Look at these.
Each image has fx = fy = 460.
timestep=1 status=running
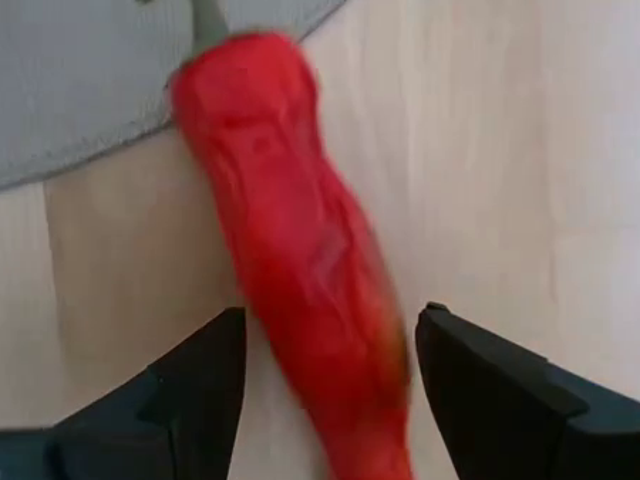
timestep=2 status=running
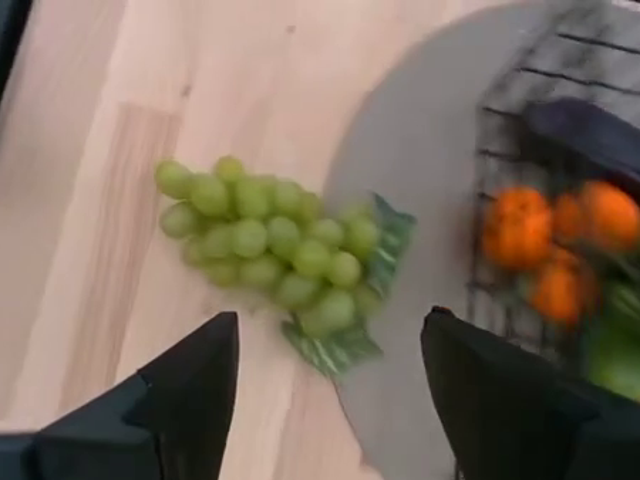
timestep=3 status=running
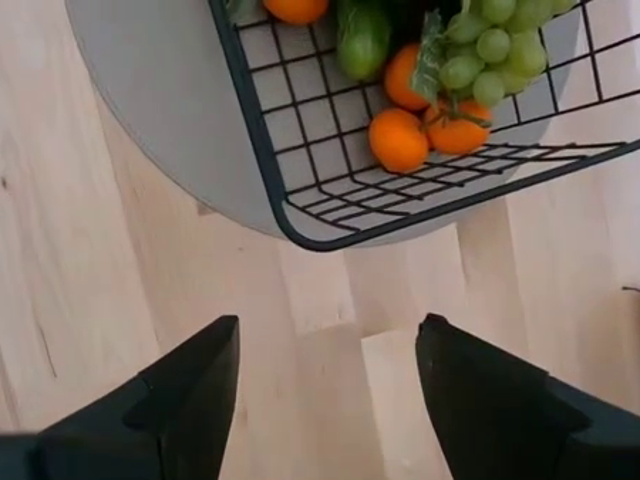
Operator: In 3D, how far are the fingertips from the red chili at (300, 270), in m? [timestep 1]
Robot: 0.022 m.
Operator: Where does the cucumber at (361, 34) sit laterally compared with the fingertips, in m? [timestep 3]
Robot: Right by 0.033 m.
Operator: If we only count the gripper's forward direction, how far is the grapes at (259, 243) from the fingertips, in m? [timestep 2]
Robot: 0.109 m.
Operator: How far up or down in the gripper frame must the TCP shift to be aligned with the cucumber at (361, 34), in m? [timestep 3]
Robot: Up by 0.085 m.
